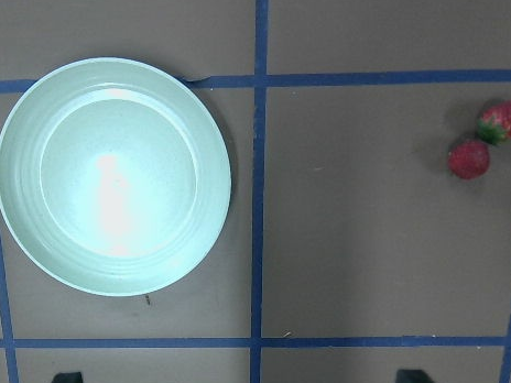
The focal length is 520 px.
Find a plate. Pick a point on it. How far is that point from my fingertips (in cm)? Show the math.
Where the fingertips would meet: at (238, 381), depth: about 15.9 cm
Plate: at (112, 183), depth: about 44.5 cm
Forward = object depth - fingertip depth = 44.5 - 15.9 = 28.6 cm
Right of the fingertips: about -8.8 cm
Down from the fingertips: about -10.2 cm
Total distance = sqrt(forward^2 + right^2 + down^2) = sqrt(28.6^2 + (-8.8)^2 + (-10.2)^2) = 31.6 cm
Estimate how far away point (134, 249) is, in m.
0.46
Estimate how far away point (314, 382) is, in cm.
50.0
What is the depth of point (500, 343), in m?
0.48
